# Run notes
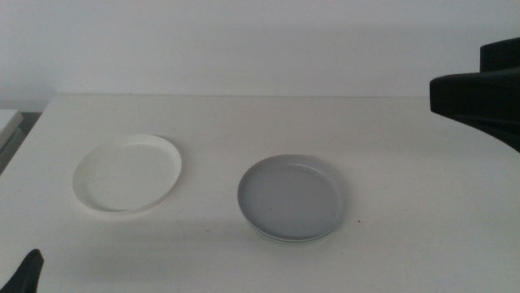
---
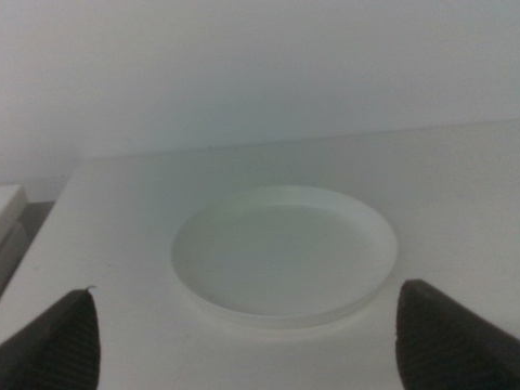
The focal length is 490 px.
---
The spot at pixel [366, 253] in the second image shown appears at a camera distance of 16.1 inches.
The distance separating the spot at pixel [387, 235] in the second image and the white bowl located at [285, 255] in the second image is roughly 3.4 inches.
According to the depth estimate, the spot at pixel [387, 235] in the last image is 16.3 inches from the camera.
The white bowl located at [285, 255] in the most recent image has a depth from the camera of 16.2 inches.
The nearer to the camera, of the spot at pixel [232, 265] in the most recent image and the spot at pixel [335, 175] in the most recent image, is the spot at pixel [232, 265] in the most recent image.
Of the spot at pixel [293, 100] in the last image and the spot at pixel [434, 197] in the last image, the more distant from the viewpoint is the spot at pixel [293, 100] in the last image.
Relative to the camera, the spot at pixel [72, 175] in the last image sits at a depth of 23.3 inches.
